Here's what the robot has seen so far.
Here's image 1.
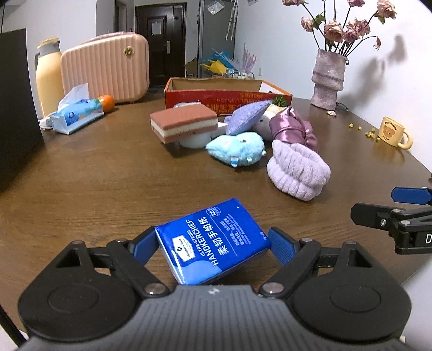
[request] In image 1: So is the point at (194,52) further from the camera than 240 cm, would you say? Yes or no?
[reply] yes
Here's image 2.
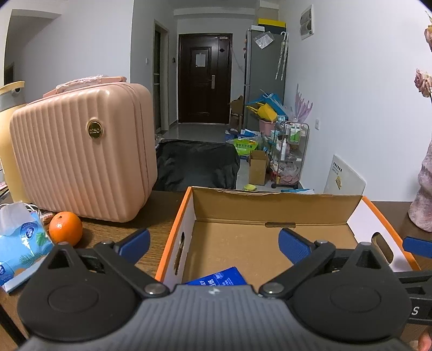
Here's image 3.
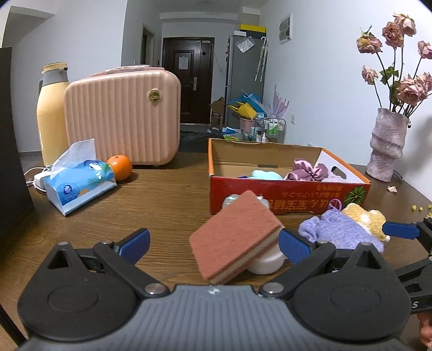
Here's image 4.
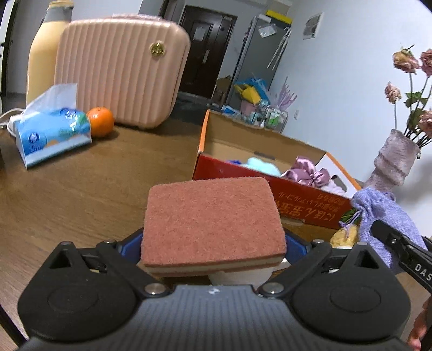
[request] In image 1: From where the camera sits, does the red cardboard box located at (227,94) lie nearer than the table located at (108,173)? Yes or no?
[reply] no
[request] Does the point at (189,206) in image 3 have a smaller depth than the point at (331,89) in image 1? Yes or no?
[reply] yes
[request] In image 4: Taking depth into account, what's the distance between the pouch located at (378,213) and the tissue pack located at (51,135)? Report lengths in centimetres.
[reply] approx. 46.2 cm
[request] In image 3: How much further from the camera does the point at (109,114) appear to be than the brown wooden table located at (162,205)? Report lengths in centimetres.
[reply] approx. 5.9 cm
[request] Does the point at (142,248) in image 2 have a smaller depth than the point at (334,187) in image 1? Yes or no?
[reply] yes
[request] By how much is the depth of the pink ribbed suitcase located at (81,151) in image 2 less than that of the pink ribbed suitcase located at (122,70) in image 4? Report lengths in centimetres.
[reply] 7.1 cm
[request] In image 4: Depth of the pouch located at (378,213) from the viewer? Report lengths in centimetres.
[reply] approx. 18.2 cm
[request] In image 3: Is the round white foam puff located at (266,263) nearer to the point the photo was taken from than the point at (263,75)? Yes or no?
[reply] yes
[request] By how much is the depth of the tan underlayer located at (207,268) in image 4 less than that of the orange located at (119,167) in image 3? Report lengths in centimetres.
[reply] 28.6 cm
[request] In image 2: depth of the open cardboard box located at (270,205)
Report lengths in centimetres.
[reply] approx. 33.3 cm
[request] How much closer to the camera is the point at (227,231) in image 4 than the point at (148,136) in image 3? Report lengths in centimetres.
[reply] 32.3 cm
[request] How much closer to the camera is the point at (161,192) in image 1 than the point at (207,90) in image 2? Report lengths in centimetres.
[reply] 398.4 cm
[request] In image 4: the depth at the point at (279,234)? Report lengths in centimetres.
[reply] approx. 12.2 cm
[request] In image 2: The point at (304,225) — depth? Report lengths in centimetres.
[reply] approx. 34.6 cm
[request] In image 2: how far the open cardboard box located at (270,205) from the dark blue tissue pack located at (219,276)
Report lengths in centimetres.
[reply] approx. 16.0 cm
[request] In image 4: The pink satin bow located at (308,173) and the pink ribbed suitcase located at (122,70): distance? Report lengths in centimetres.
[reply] approx. 41.4 cm
